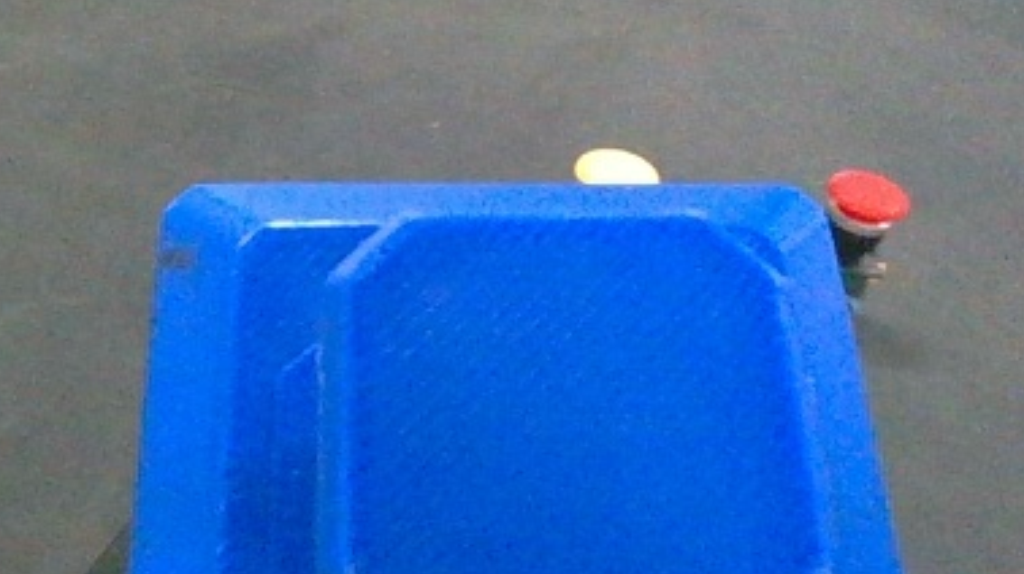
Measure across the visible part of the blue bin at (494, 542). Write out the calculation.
Real size ≈ 4.6 cm
Endpoints: (134, 542), (892, 542)
Size in the image = 892 − 134 = 758 px
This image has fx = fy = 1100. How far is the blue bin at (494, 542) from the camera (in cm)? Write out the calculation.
Depth = focal length × real size ÷ size in the image = 1100 × 4.6 ÷ 758 = 6.7 cm
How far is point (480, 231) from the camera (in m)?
0.067
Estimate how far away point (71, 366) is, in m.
0.492
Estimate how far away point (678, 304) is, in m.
0.068
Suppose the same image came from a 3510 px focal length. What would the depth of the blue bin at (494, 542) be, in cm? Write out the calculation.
Depth = focal length × real size ÷ size in the image = 3510 × 4.6 ÷ 758 = 21.3 cm
